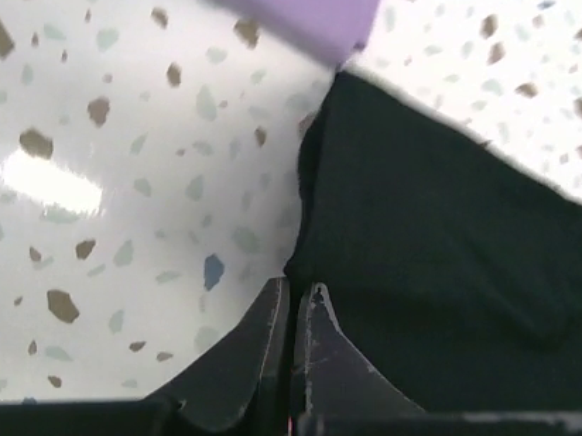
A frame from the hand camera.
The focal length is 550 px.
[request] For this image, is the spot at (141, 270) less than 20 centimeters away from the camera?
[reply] no
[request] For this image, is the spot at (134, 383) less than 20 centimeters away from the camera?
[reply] no
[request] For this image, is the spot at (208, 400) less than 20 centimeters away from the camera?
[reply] yes
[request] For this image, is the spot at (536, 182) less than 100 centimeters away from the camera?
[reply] yes
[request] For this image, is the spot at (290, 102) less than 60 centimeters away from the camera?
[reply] yes
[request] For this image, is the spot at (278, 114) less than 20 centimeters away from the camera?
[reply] no
